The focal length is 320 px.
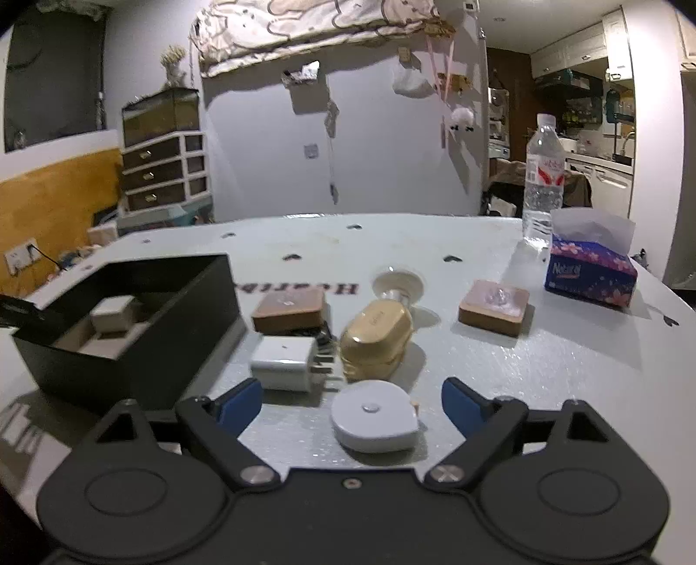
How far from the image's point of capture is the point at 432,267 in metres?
0.410

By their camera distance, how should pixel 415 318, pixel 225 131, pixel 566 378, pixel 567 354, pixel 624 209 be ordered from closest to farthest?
pixel 566 378, pixel 567 354, pixel 415 318, pixel 225 131, pixel 624 209

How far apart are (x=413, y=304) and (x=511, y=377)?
13.4cm

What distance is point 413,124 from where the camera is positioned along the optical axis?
1.047 meters

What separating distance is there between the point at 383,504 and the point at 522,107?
11.853 ft

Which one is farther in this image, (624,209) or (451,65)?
(624,209)

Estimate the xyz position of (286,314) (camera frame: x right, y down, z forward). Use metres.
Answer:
(-0.059, 0.011, 0.272)

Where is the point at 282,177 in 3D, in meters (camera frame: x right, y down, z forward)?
(-0.288, -0.493, 1.206)

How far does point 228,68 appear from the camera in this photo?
95.5 cm

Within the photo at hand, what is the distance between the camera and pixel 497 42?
6.947ft

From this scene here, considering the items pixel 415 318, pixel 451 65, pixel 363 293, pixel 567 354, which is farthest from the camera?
pixel 451 65

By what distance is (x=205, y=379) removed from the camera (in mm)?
237

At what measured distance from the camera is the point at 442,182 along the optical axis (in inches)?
44.73

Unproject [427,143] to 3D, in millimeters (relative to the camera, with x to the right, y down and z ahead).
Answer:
(268, -583, 1075)

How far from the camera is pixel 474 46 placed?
853 mm

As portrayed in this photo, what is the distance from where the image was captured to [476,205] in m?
1.157

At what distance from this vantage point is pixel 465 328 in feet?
0.936

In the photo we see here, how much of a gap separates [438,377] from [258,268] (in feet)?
1.002

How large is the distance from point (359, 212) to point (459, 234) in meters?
0.753

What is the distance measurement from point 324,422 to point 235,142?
128.7cm

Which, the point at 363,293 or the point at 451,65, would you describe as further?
the point at 451,65

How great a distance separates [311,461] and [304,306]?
0.476ft
